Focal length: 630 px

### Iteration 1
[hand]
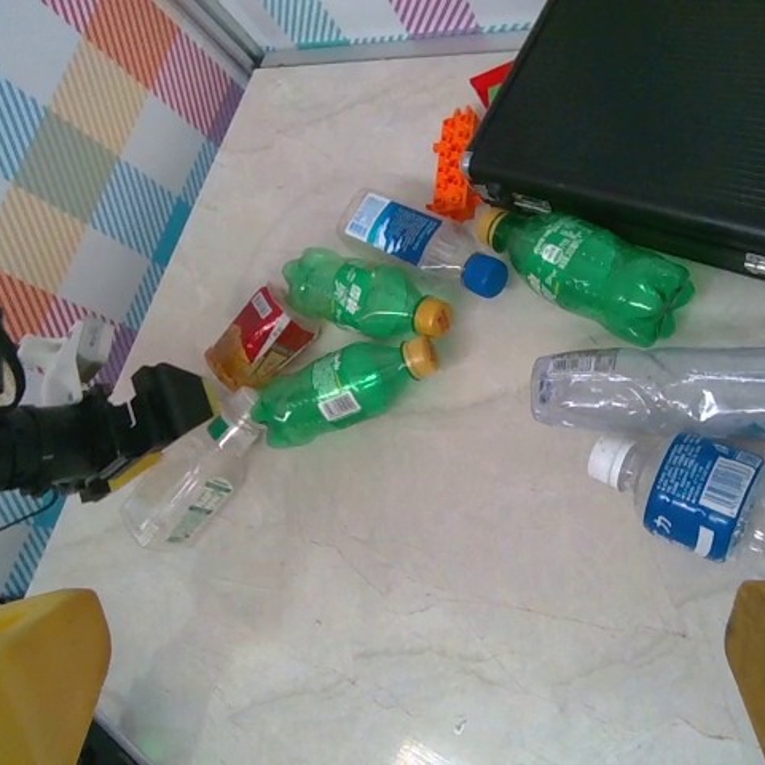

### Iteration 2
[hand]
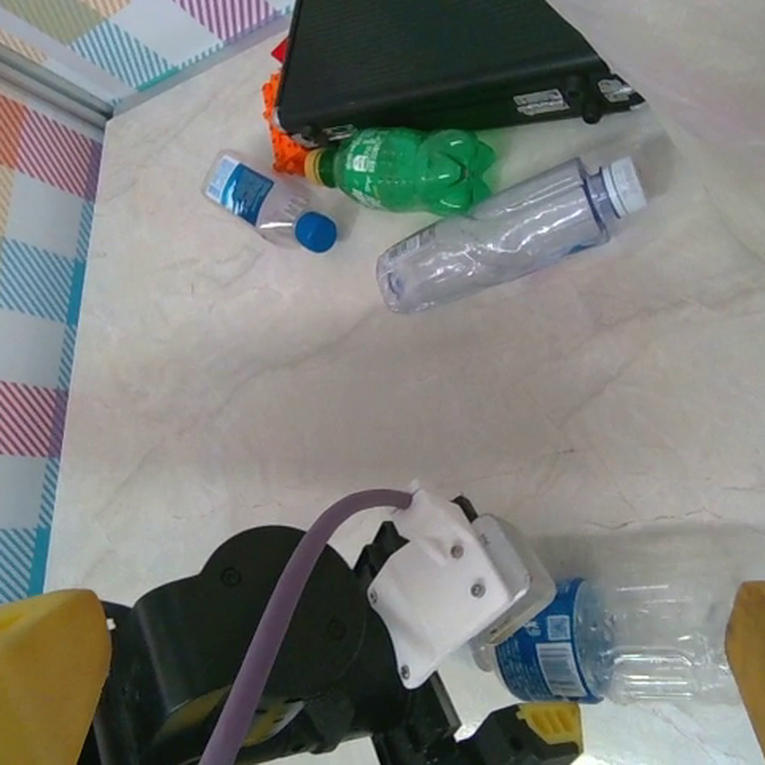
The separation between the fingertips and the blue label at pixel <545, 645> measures 25.9 cm.
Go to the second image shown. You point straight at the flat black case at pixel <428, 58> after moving 1.2 cm right and 8.5 cm up.
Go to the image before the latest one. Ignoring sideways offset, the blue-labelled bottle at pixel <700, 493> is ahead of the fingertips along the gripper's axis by 20.3 cm.
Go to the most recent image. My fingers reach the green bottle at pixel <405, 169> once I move 0.3 cm left, 1.4 cm up and 39.0 cm forward.
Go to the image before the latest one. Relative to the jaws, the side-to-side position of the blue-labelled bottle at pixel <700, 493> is 15.3 cm right.
